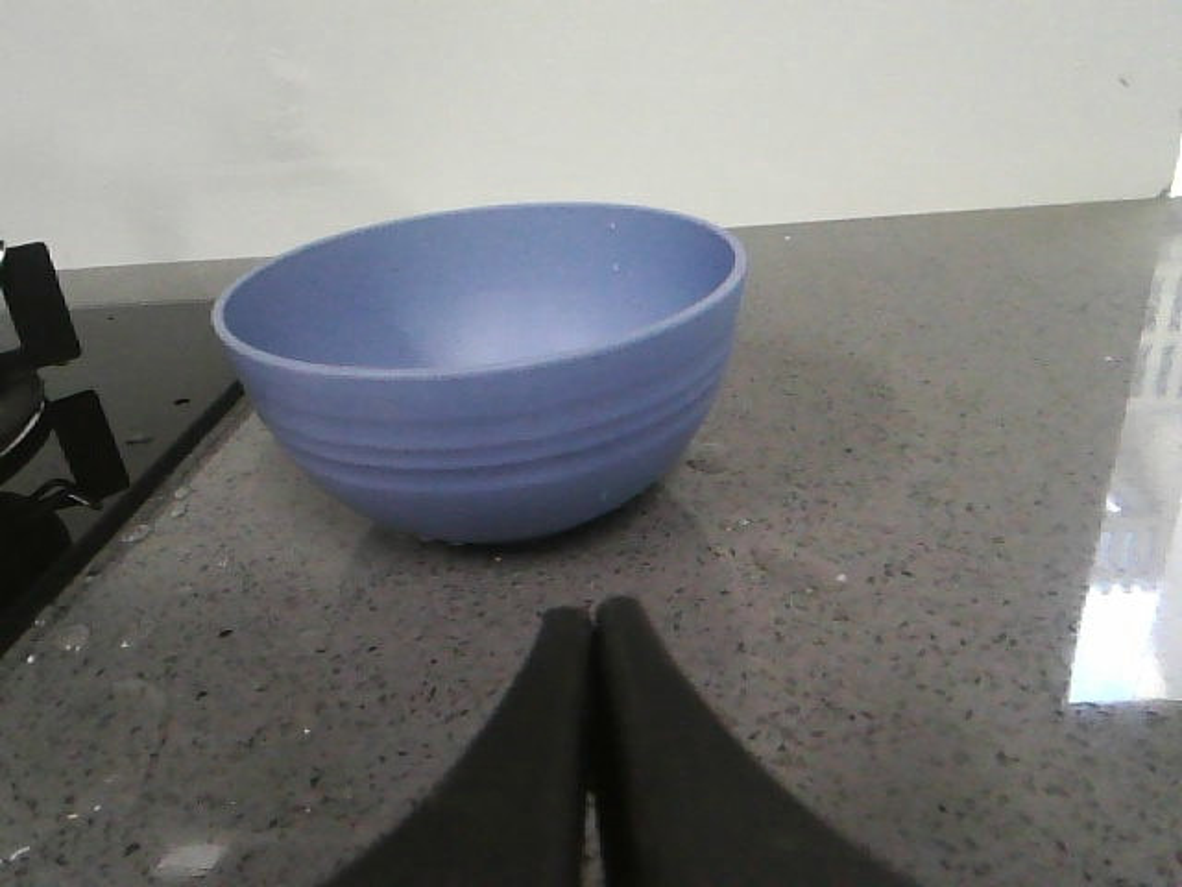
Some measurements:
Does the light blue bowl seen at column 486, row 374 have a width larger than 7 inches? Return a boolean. false
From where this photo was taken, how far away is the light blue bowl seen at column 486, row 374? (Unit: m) 0.197 metres, roughly.
